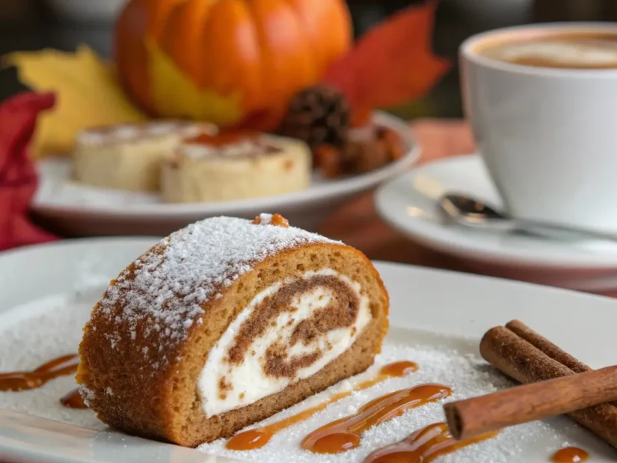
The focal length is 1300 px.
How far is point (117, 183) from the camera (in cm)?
64.7
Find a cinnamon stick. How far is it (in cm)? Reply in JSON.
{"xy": [559, 394], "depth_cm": 41.8}
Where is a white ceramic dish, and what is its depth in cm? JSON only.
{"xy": [174, 216], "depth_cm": 59.0}
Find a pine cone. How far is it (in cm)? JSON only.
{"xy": [318, 117], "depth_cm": 68.1}
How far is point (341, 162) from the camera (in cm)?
66.0
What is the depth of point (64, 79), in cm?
72.5
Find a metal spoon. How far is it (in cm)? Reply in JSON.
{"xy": [503, 223], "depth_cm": 56.8}
